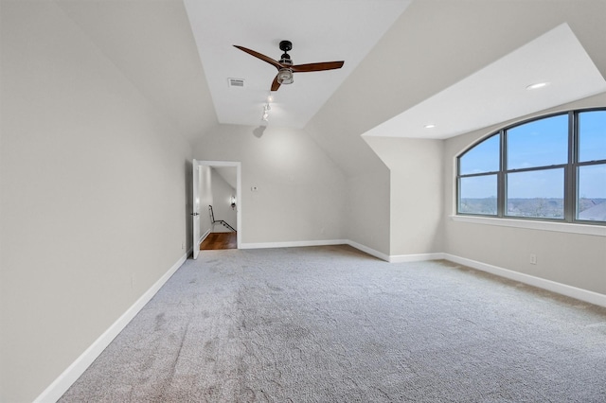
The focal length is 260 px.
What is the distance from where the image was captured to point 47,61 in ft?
5.02

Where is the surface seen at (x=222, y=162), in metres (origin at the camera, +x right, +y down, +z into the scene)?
(-1.81, -0.89, 5.88)

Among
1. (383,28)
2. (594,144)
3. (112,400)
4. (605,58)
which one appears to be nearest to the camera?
(112,400)

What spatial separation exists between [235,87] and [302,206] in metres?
3.35

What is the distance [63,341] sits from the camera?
5.39ft

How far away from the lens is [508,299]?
10.3ft

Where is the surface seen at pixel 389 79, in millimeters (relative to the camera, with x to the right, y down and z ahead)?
(1040, -1460, 3111)

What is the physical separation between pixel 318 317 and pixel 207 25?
3.03 metres

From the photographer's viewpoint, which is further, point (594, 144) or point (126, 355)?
point (594, 144)

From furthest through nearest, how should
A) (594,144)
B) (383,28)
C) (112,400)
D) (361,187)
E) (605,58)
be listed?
(361,187), (594,144), (383,28), (605,58), (112,400)

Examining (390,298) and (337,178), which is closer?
(390,298)

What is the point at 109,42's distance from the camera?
2053mm

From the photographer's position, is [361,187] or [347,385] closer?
[347,385]

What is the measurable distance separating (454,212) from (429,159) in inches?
43.7

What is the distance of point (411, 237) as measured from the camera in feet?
16.3

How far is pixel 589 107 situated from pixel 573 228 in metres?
1.43

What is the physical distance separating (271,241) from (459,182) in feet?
13.7

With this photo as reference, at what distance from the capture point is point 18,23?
133 centimetres

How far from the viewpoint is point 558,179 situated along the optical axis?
342cm

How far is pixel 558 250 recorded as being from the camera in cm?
331

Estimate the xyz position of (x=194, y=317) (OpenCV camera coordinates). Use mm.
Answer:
(-1114, 1192, 2664)

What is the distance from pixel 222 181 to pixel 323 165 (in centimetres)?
503

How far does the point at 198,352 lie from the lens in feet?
6.74
